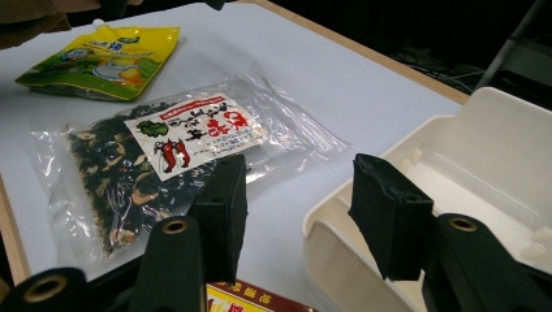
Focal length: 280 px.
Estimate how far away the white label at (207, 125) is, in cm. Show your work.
True span ≈ 12.2 cm
Opposite edges: (143, 151), (246, 111)
Apparent span = √((246 − 143)² + (151 − 111)²) = 110 px
Distance from the camera = focal length × true span ÷ apparent span = 280 × 12.2 ÷ 110 = 31.1 cm
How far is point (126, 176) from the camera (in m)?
0.254
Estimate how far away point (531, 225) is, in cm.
25.8
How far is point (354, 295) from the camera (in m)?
0.168
